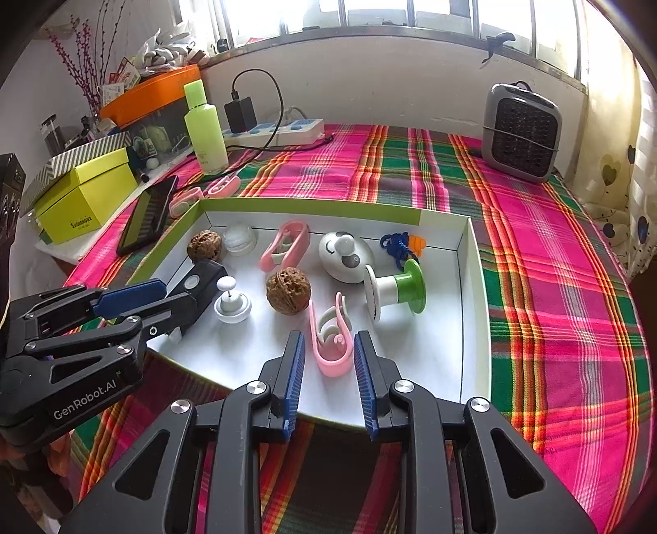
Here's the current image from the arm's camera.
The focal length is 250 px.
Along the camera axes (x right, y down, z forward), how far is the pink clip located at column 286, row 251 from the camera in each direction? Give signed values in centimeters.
(-3.1, -1.9, 19.2)

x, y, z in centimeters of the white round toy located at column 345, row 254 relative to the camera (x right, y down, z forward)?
(1.2, -1.4, 16.6)

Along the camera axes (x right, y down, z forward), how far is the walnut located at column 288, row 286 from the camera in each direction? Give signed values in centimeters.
(-2.3, 0.6, 15.1)

